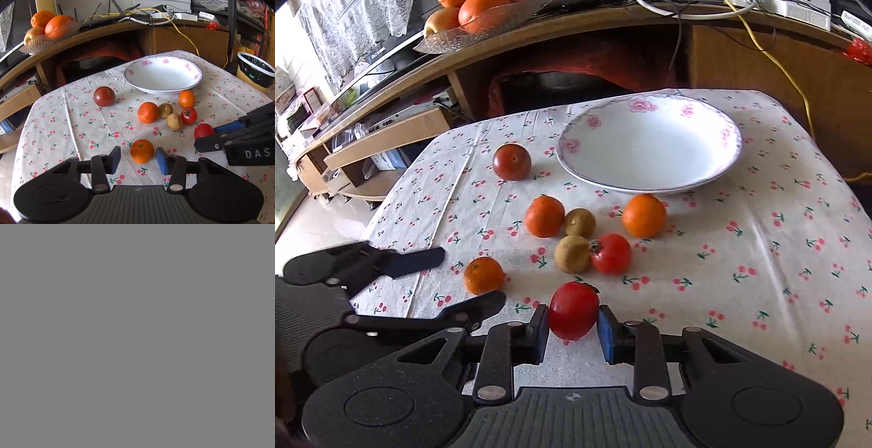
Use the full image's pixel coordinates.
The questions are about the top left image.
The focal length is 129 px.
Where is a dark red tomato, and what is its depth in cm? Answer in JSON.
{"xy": [104, 95], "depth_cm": 22.4}
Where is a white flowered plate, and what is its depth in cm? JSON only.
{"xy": [189, 64], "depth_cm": 29.2}
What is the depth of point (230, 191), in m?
0.04
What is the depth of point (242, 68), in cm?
42.6
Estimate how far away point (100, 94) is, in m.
0.22
